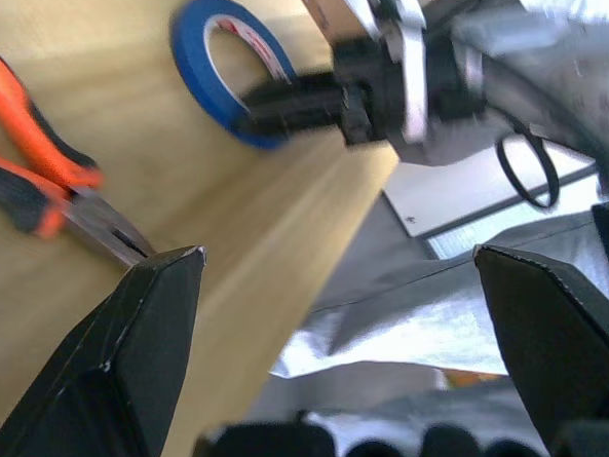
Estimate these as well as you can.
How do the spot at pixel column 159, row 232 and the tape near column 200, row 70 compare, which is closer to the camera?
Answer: The spot at pixel column 159, row 232.
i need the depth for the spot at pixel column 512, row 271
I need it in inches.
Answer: 3.5 inches.
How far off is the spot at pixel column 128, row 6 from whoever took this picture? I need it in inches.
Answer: 9.7 inches.
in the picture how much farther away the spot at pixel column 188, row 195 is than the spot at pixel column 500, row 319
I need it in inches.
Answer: 5.4 inches.
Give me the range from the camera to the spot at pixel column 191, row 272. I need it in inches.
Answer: 3.7 inches.
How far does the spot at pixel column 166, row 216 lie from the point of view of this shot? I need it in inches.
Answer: 8.5 inches.
